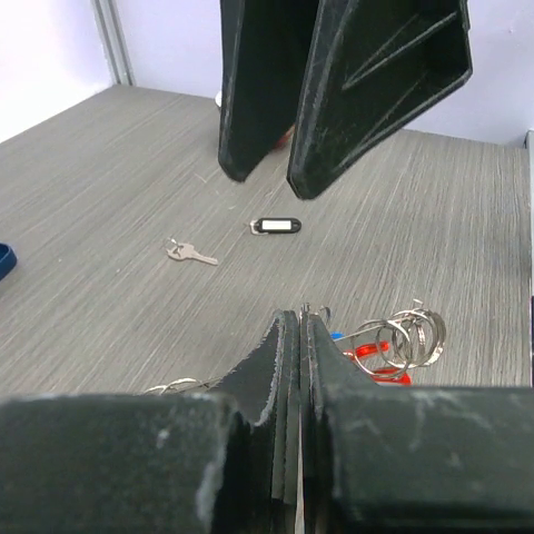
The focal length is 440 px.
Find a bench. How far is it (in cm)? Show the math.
Position in the image: (419, 213)
Edge pixels: (14, 269), (528, 213)
Apparent size = √((528 − 14)² + (269 − 213)²) = 517 px
True size ≈ 53.4 cm
Depth = focal length × true size / apparent size = 440 × 53.4 / 517 = 45.4 cm
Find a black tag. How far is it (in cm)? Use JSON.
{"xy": [277, 226], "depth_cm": 45.6}
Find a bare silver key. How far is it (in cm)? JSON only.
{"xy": [191, 251], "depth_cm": 42.9}
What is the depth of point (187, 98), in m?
0.73
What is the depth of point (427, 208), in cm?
49.3
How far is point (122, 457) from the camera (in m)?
0.03
